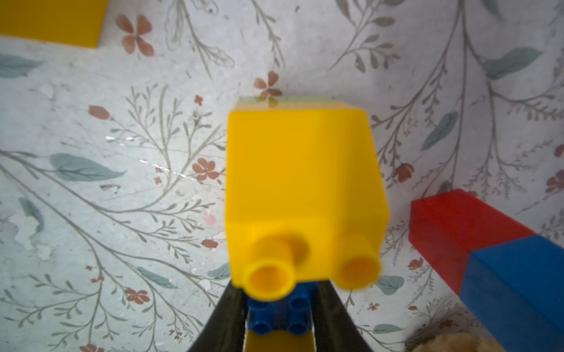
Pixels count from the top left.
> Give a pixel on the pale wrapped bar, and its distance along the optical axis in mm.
Pale wrapped bar not visible
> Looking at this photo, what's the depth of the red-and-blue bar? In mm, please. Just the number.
93
